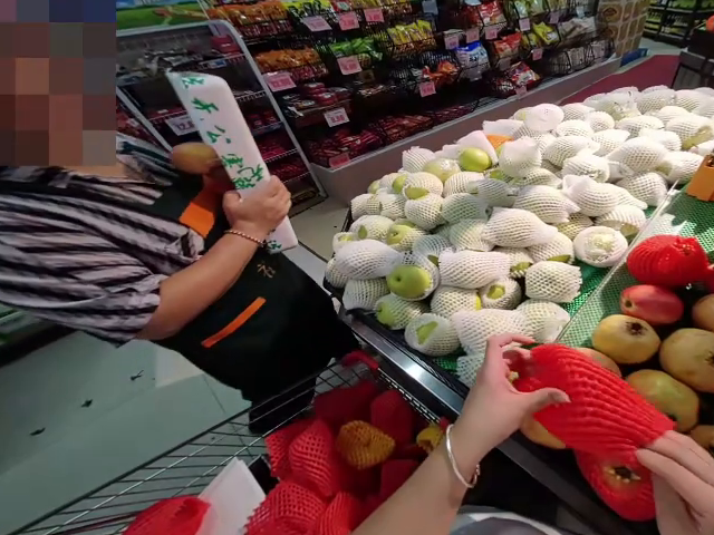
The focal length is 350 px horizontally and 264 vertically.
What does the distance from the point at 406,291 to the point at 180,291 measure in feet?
1.143

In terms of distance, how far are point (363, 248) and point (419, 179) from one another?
0.805ft

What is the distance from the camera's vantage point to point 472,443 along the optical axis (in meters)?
0.320

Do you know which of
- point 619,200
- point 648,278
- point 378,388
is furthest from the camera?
point 378,388

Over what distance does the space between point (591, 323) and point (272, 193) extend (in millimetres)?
626

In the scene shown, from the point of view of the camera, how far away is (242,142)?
638mm

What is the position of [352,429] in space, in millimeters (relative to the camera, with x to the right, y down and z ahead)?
(8, 453, 852)

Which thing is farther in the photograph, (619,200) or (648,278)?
(619,200)

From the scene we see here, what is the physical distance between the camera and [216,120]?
23.66 inches

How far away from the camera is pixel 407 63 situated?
236.6 cm

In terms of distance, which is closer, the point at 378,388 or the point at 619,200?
the point at 619,200

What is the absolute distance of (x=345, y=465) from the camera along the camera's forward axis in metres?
0.800

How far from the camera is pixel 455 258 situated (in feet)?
1.904

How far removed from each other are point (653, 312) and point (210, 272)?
2.266 ft

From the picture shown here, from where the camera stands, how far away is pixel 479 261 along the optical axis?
0.567 metres

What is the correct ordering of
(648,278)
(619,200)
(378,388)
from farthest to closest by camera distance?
(378,388) > (619,200) > (648,278)

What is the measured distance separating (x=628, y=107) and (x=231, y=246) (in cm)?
112.7

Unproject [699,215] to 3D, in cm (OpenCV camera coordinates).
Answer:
(63.3, -12.0, 51.0)

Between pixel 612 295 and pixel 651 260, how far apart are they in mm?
117

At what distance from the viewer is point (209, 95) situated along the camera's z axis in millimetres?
570

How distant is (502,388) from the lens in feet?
1.048

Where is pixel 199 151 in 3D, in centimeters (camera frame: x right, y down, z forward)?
(-27.4, -28.4, 69.4)
